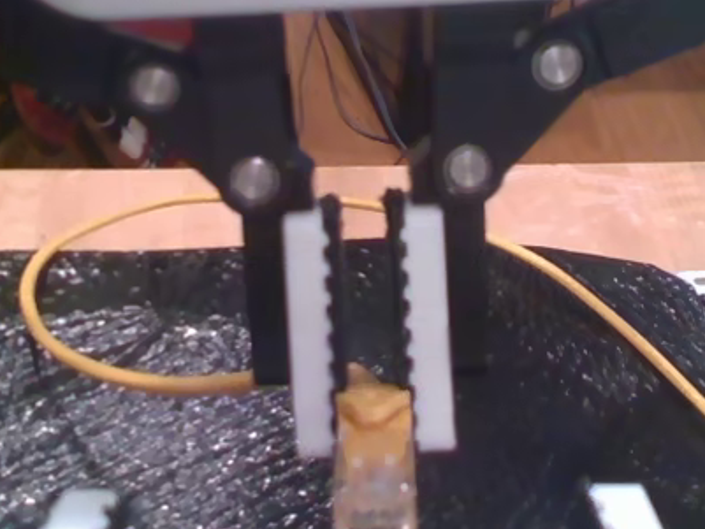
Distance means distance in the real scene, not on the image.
> Distance, point (681, 500) to point (213, 368)?
~21.8 cm
> From this vantage point, how far off is point (64, 464)?
~46.0 cm
> Point (656, 433) nearer to the lens than point (591, 134)?
yes
> I'd like to know the distance between point (591, 134) and point (612, 366).
~159.6 cm
> How far from the camera would you say point (612, 366) is?
~52.3 cm
> If you stretched a string from point (656, 433) straight to point (697, 457), how long would it be?
~2.1 cm
> How far back from the lens is point (681, 500)?
~47.5 cm
